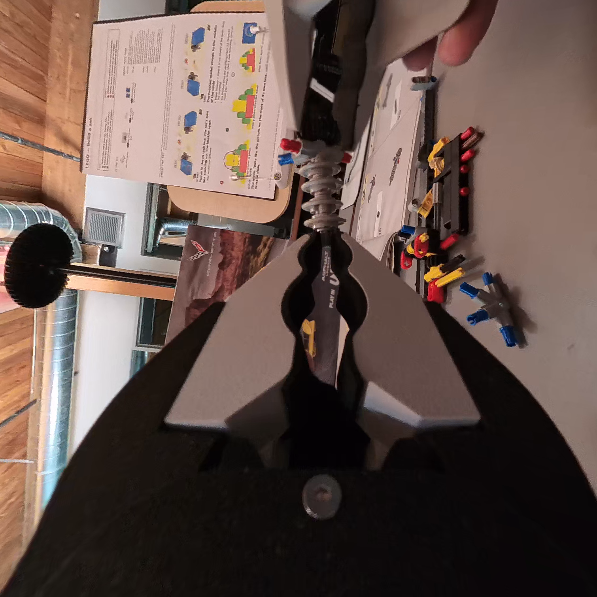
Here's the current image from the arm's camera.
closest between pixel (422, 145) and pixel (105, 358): pixel (422, 145)
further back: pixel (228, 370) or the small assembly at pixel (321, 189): the small assembly at pixel (321, 189)
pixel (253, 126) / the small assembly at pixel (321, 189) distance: 44.7 cm
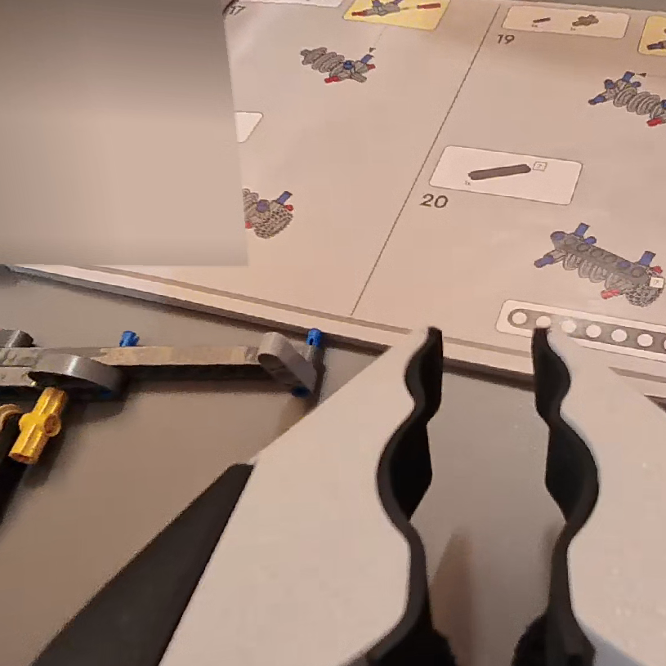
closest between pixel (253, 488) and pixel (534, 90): pixel (253, 488)
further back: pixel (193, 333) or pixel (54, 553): pixel (193, 333)
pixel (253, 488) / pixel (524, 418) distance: 11.7 cm
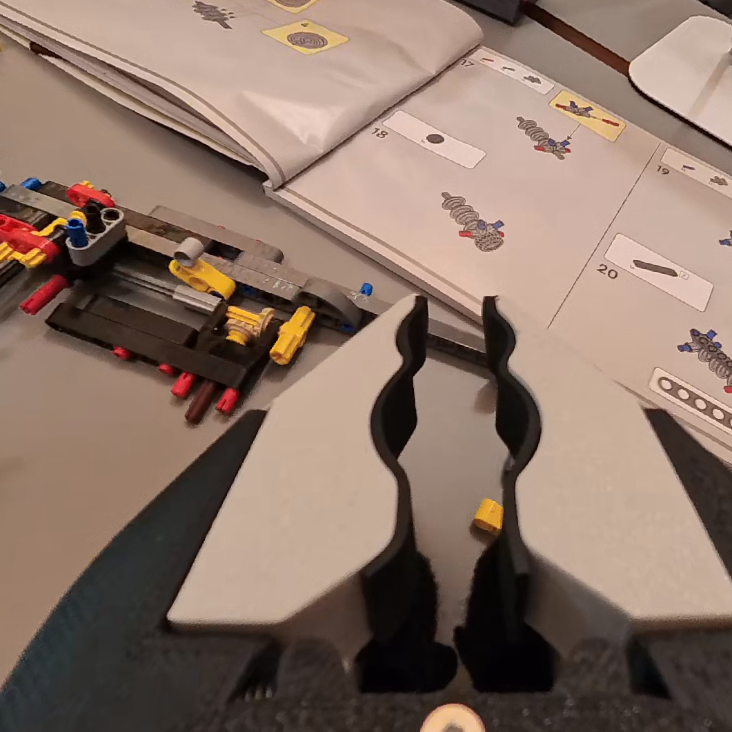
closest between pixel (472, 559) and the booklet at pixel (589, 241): pixel (472, 559)
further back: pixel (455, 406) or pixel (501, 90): pixel (501, 90)
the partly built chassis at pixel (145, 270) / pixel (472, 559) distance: 16.2 cm
